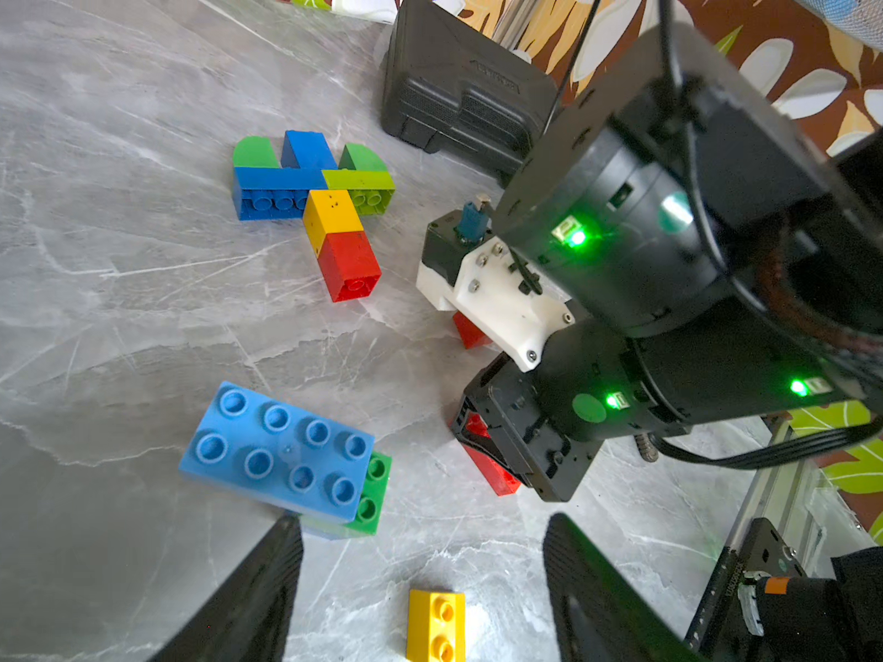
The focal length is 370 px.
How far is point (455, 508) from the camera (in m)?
0.260
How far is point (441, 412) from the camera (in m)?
0.288
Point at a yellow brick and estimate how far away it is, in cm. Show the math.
Location: (435, 624)
Endpoints: (408, 625), (465, 625)
Apparent size = 465 - 408 = 57 px
Real size ≈ 3.2 cm
Distance = focal length · real size / apparent size = 370 · 3.2 / 57 = 20.8 cm
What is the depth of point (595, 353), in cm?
16.7
